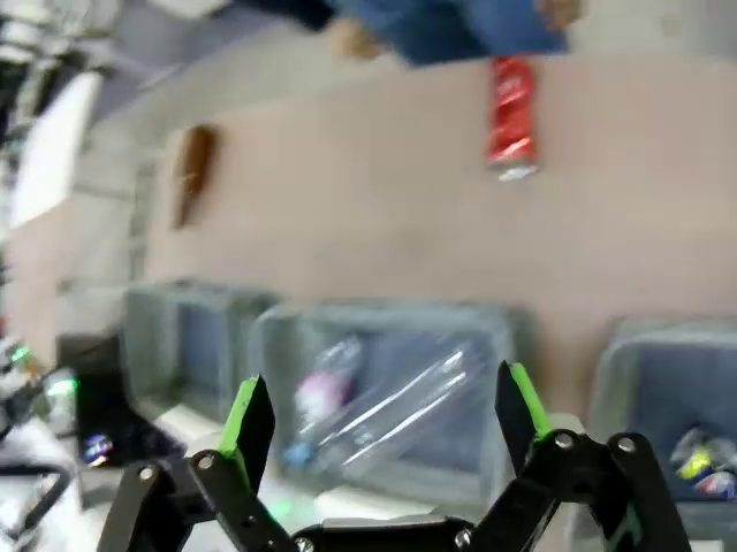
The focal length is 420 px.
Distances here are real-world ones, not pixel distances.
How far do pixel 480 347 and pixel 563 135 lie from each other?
0.249 metres

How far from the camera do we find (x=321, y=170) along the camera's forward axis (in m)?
0.576

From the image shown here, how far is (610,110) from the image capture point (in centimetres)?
37.1

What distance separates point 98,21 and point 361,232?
416.0cm

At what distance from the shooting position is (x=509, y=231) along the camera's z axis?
43.3cm

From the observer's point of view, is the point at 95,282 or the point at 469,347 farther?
the point at 95,282

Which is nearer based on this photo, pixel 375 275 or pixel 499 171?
pixel 499 171

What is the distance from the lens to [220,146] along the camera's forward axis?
2.332 feet

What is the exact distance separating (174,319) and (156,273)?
14.6 cm

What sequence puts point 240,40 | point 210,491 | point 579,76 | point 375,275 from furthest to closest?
point 240,40 → point 375,275 → point 579,76 → point 210,491

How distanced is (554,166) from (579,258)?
0.335 ft

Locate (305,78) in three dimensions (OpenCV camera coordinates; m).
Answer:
(-0.290, -0.954, 1.783)

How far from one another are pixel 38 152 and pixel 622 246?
7.923 ft

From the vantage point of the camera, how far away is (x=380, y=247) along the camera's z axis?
0.520m

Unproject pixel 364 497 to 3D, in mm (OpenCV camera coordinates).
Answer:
(-4, 250, 451)

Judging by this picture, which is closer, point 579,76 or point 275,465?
point 579,76

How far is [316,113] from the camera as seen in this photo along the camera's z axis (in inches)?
23.19

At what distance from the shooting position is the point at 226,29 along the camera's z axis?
219.3 cm

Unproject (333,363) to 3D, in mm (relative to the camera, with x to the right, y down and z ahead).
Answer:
(-41, 95, 490)

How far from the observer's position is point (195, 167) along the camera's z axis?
0.702 metres

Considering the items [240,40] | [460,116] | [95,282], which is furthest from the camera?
[240,40]

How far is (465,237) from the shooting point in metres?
0.461
